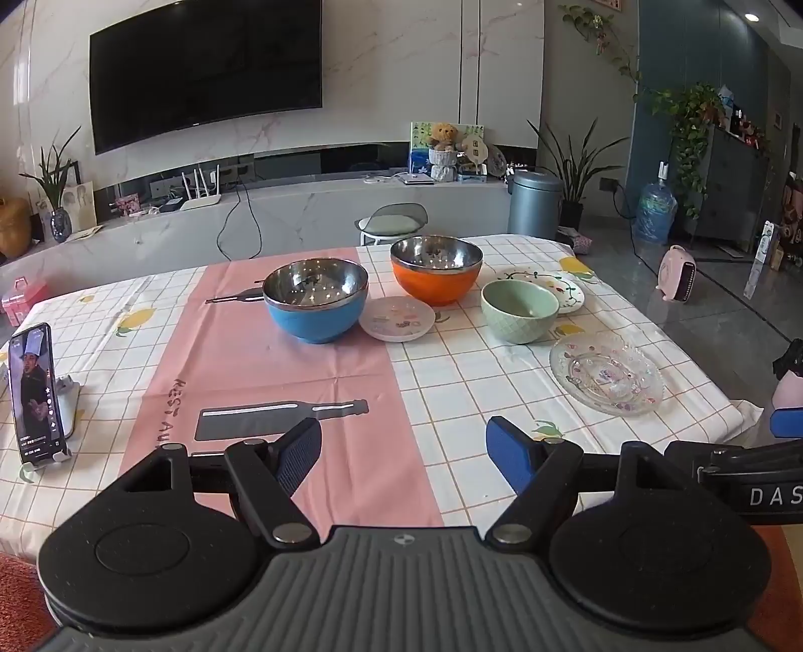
**Question:** Is the bin at (535, 203) most distant from the left or right edge of the photo?
**Answer:** left

**Question:** Would the right arm have the shorter reach to the bin at (535, 203), if arms stood at the photo's left and right edges?
**Answer:** yes

